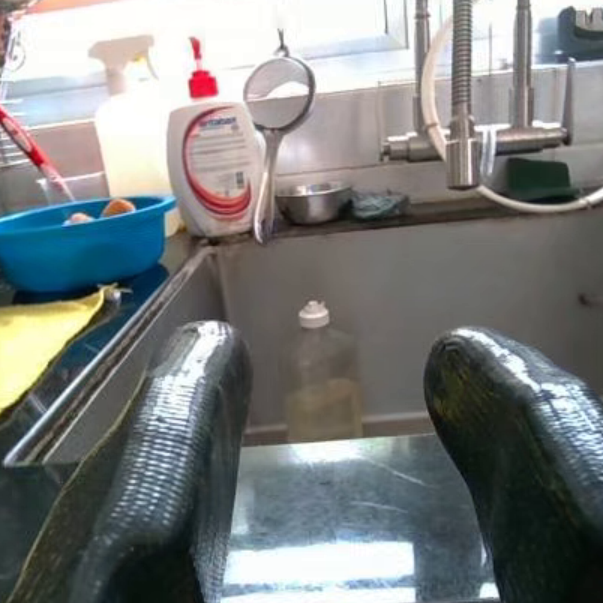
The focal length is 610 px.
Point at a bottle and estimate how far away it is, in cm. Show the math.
Location: (323, 395)
Edges: (284, 373), (356, 367)
Size in the image = sqrt((356 - 284)^2 + (373 - 367)^2) = 72 px
Physical size ≈ 7.2 cm
Depth = focal length * physical size / size in the image = 610 * 7.2 / 72 = 61.0 cm
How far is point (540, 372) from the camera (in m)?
0.075
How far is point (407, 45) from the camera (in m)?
0.687
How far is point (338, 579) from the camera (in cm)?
15.1
